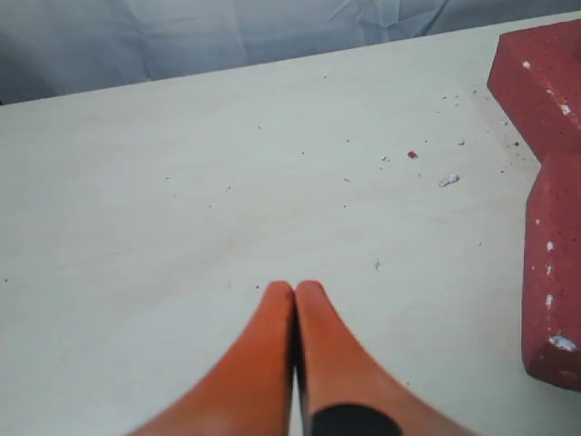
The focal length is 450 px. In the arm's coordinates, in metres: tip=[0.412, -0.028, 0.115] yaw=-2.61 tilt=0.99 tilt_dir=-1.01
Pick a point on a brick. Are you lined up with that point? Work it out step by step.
Brick: pixel (551, 283)
Going straight down, the gripper lands at: (305, 419)
Error right in the image ≈ 0.118 m
Error up in the image ≈ 0.048 m
Image right, in the arm's axes = (cos(yaw), sin(yaw)) = (cos(-2.61), sin(-2.61)) = (-0.862, -0.507)
Image up, in the arm's axes = (-sin(yaw), cos(yaw)) = (0.507, -0.862)
Move = error right × image right + error up × image up = 0.118 × (-0.862, -0.507) + 0.048 × (0.507, -0.862) = (-0.077, -0.101) m
New position = tip + move = (0.412, -0.028) + (-0.077, -0.101) = (0.335, -0.129) m
Distance to move = √((-0.077)² + (-0.101)²) = 0.127 m
Lined up (within 0.02 m)? 0.127 ≥ 0.02, so no
